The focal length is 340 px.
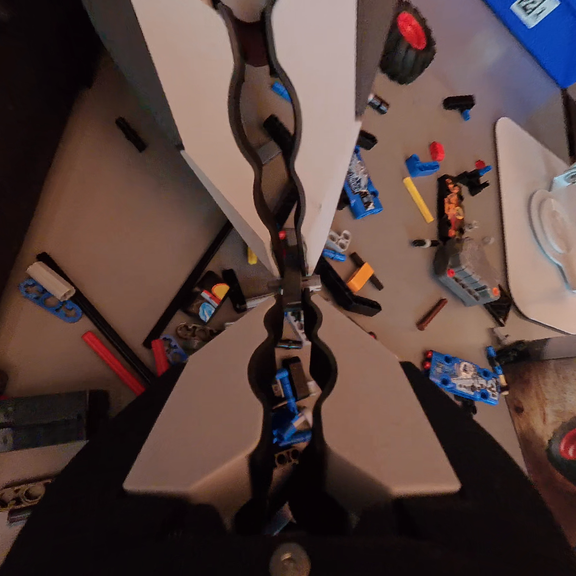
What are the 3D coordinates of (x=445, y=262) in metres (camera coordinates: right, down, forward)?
(0.117, -0.016, 0.254)

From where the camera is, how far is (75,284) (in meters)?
0.147

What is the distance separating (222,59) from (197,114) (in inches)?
0.70

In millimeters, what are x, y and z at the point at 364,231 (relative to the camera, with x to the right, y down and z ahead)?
(53, -37, 240)

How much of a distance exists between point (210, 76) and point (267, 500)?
0.173 m

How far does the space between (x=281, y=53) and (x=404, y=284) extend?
17.0cm

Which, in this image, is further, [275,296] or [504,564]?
[275,296]

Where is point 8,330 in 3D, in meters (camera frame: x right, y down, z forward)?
(-0.107, 0.018, 0.131)

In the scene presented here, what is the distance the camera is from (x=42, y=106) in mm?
146

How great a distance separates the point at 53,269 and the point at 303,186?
10.6 centimetres

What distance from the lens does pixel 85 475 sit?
0.062 meters

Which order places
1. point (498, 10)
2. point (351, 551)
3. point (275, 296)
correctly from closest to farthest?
1. point (351, 551)
2. point (275, 296)
3. point (498, 10)

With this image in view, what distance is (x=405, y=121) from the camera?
29.9cm

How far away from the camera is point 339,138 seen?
0.127 m

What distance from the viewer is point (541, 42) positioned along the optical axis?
463mm

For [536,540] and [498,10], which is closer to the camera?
[536,540]

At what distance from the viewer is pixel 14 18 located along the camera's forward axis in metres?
0.147

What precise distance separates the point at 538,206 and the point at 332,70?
0.345 metres

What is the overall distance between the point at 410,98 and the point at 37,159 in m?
0.286

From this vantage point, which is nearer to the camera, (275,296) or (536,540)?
(536,540)

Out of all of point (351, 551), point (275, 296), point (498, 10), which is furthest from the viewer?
point (498, 10)

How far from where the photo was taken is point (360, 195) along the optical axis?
23.4cm

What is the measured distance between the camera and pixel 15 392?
4.96 inches
